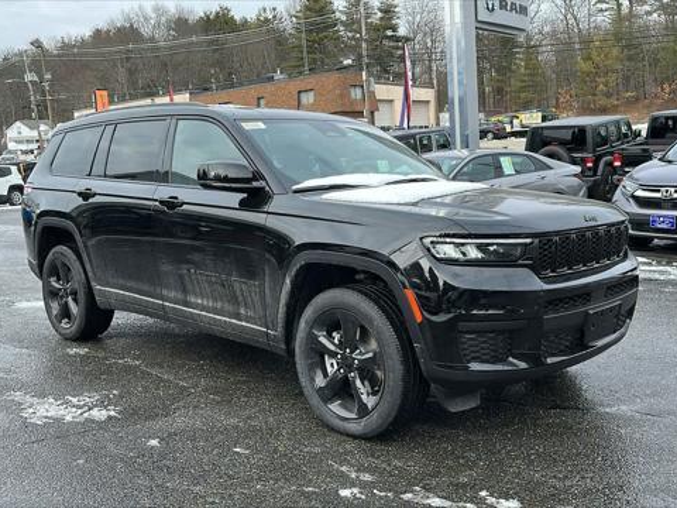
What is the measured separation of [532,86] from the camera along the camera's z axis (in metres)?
74.1

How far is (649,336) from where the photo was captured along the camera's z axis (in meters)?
5.52

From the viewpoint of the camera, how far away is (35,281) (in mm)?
9414

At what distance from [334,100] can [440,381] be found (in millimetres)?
50406

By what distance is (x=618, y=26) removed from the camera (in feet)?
220

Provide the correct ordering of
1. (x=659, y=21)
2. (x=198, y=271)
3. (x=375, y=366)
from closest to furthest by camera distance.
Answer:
(x=375, y=366) → (x=198, y=271) → (x=659, y=21)

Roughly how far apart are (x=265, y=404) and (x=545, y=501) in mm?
1914

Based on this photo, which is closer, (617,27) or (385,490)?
(385,490)

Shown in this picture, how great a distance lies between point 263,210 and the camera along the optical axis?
4.06 metres

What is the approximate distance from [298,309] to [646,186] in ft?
21.1

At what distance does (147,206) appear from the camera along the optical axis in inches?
189

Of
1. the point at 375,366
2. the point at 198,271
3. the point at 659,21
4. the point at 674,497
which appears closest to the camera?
the point at 674,497

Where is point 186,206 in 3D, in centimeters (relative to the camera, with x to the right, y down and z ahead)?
(-98, -30, 450)

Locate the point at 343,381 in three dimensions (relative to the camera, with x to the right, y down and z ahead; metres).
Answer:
(0.03, 0.71, 3.84)

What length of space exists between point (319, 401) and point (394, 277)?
941 mm

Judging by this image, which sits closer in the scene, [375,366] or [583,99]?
[375,366]

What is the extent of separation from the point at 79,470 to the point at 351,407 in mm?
1433

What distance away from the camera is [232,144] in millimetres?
4379

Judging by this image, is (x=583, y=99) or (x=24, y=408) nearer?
(x=24, y=408)

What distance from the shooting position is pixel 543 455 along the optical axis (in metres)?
3.47

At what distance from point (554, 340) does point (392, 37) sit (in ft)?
176

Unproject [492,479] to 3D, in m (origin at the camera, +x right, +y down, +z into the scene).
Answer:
(0.72, 1.05, 3.24)

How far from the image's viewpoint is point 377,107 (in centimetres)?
5317
